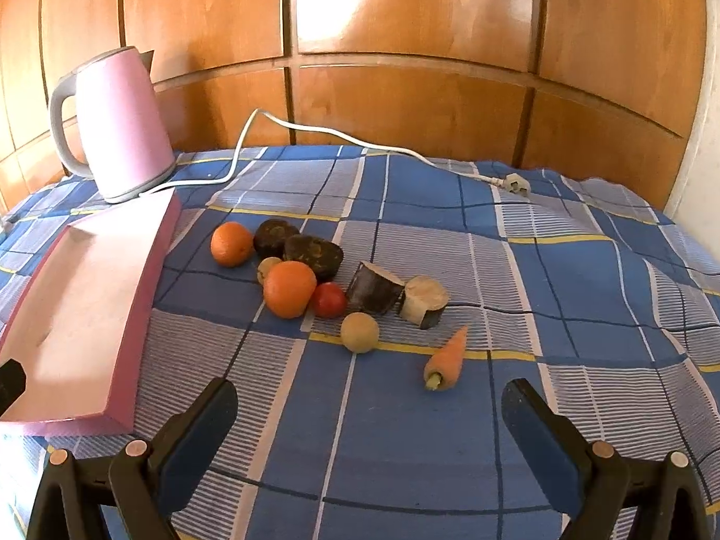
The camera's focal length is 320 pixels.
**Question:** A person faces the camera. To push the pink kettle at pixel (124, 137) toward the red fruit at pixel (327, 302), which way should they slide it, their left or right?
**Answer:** Left.

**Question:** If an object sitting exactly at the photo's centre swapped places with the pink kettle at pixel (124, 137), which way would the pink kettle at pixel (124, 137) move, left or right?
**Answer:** Right.

